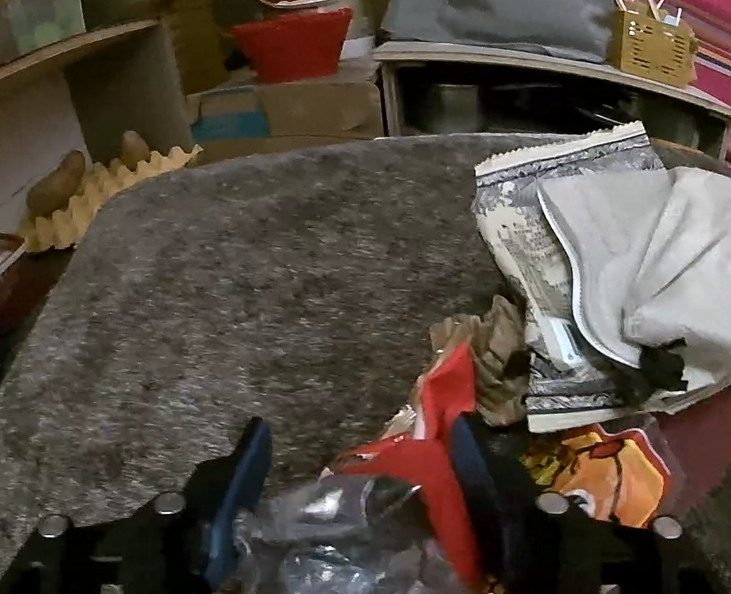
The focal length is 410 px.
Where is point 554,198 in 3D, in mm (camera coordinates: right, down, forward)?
(68, -36, 135)

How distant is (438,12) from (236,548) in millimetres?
971

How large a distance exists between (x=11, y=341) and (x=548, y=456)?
54.7 cm

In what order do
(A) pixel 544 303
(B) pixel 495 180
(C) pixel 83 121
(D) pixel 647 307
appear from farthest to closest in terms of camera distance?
(C) pixel 83 121, (B) pixel 495 180, (A) pixel 544 303, (D) pixel 647 307

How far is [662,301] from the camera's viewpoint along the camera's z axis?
0.093 meters

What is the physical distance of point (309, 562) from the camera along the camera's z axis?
0.071 metres

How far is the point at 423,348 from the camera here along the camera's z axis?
0.643ft

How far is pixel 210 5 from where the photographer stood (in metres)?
0.691

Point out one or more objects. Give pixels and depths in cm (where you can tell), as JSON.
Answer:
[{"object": "red snack packet", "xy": [446, 486], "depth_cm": 8.9}, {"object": "printed snack bag", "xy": [607, 472], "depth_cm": 9.0}, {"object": "crumpled clear plastic wrapper", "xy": [353, 572]}, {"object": "grey fuzzy bench", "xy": [259, 312], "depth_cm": 22.2}, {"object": "patterned paper packet", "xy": [526, 245], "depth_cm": 13.6}, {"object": "grey cloth-like bag", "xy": [693, 272], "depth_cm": 8.9}]

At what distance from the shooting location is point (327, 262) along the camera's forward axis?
0.823 feet

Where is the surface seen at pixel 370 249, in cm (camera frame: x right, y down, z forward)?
(0.3, -3.0, 25.9)

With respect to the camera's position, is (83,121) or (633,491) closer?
(633,491)

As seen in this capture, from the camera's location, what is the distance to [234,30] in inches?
23.99

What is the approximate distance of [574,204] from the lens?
0.425ft

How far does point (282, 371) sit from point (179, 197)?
23.0cm

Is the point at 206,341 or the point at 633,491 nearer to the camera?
the point at 633,491

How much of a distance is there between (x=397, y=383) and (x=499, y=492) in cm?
10.8

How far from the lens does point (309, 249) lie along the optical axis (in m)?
0.263
